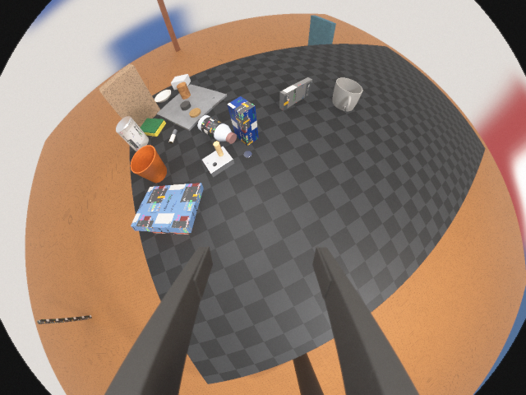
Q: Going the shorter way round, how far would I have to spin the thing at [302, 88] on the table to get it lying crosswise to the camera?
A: 43°
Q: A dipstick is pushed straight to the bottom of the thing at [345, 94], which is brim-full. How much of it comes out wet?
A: 76 mm
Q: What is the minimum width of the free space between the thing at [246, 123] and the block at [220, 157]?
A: 54 mm
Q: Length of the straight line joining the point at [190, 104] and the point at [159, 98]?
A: 218 mm
